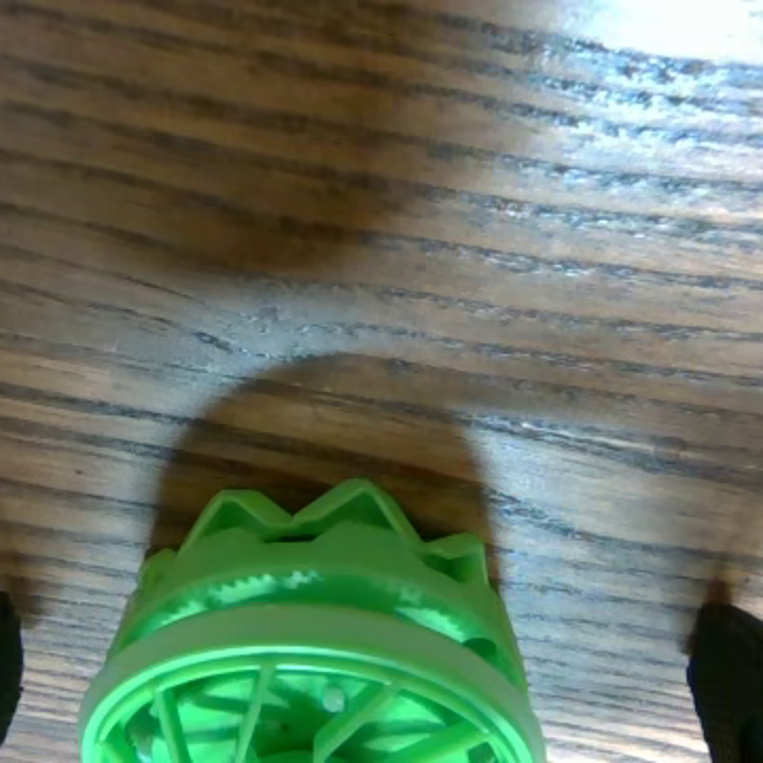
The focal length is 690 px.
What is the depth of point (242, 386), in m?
0.08
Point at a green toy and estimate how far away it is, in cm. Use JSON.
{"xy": [312, 645], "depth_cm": 6.3}
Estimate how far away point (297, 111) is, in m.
0.06
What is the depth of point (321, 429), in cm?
8.0
